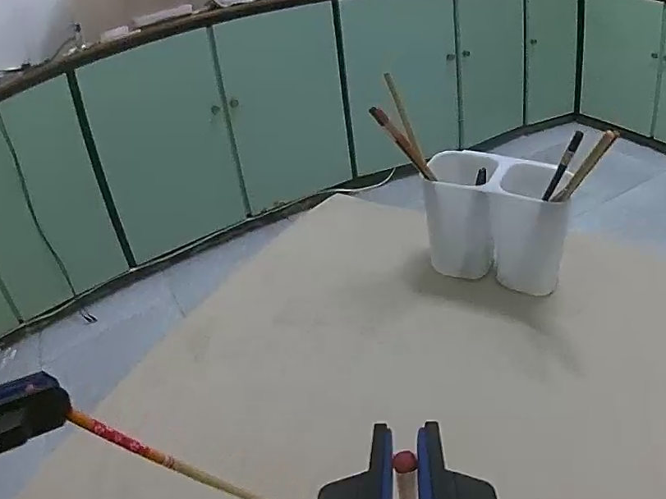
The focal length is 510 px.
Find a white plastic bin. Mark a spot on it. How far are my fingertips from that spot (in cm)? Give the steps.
Where the fingertips would meet: at (408, 448), depth ≈ 12.9 cm
White plastic bin: at (528, 226), depth ≈ 46.7 cm
Ahead = object depth − fingertip depth = 46.7 − 12.9 = 33.8 cm
Right of the fingertips ≈ 11.7 cm
Down from the fingertips ≈ -11.6 cm
Straight-line distance = √(ahead² + right² + down²) = √(33.8² + 11.7² + (-11.6)²) = 37.6 cm
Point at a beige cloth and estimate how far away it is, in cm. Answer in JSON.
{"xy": [597, 400], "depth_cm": 41.0}
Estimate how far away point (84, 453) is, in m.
0.389
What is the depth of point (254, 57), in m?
1.392
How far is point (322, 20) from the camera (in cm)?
144.9
